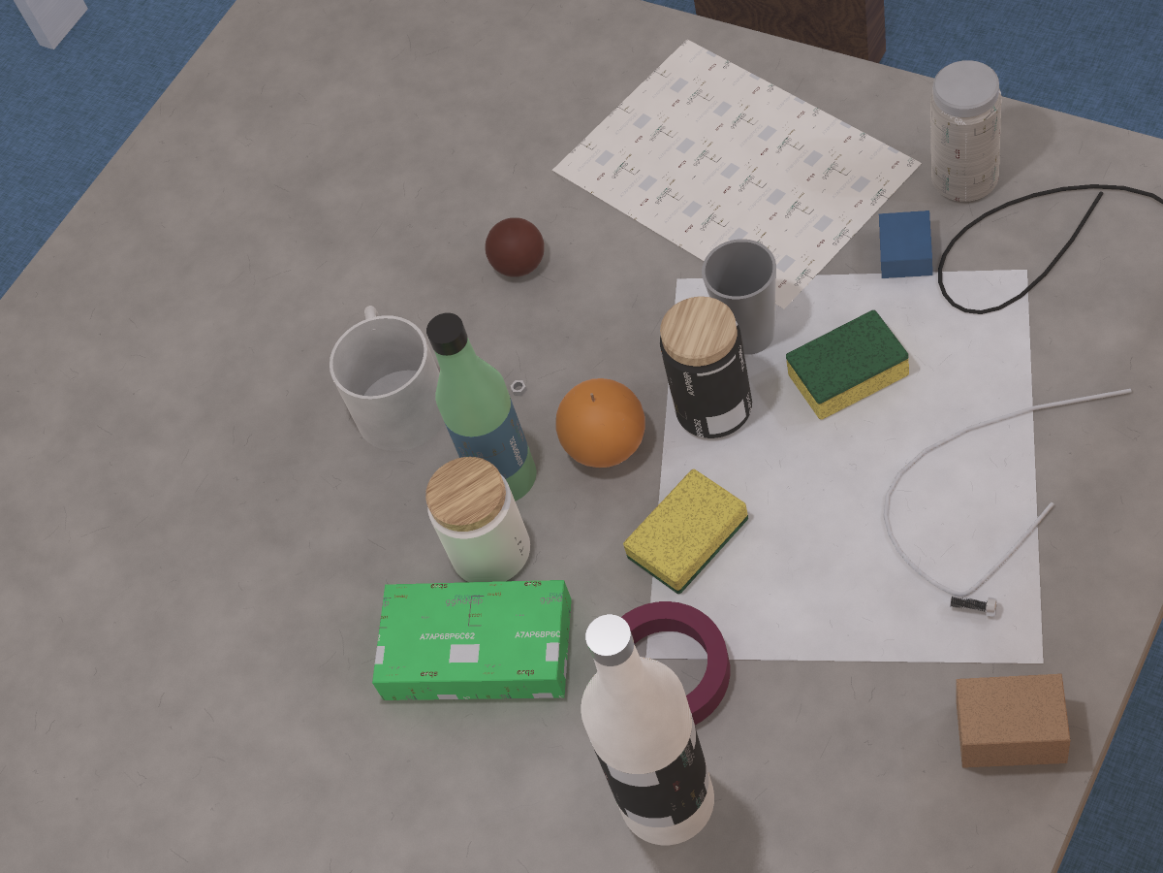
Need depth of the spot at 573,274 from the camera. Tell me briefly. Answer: Looks like 1.8 metres.
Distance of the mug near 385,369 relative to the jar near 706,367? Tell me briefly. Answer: It's about 0.3 metres.
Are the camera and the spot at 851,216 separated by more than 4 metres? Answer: No
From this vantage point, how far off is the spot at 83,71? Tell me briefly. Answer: Depth: 3.4 metres.
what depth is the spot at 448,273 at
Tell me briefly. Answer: The camera is 1.8 metres from the spot at 448,273.
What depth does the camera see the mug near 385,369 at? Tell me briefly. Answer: Approximately 1.7 metres.
